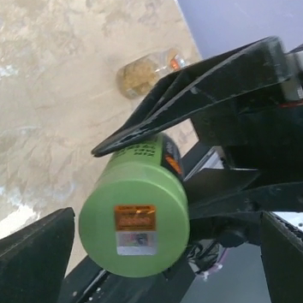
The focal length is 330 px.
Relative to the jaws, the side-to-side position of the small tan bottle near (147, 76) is 3.8 cm to the left.
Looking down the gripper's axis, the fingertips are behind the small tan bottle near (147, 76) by 30.5 cm.
